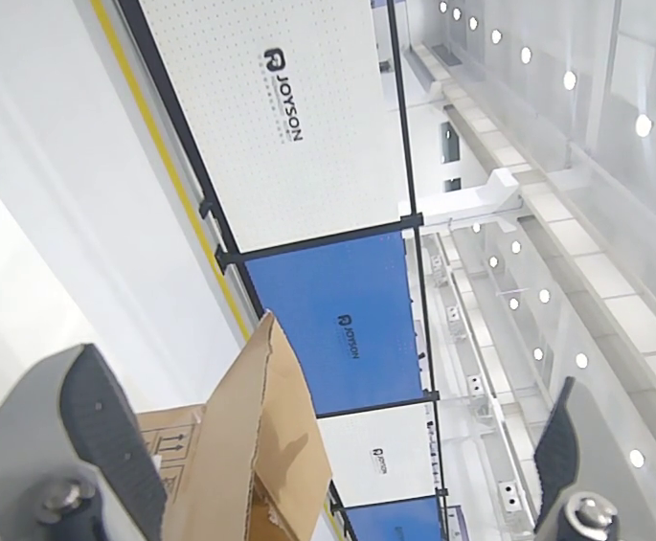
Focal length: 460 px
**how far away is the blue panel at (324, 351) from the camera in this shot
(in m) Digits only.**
3.16

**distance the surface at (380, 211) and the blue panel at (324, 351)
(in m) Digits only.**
1.09

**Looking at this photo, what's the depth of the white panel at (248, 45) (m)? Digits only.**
2.19

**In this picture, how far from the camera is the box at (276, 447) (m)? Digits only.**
0.46

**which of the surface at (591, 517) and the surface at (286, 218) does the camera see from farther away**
surface at (286, 218)

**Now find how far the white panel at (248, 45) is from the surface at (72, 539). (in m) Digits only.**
2.38

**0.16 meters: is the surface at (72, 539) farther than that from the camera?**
no

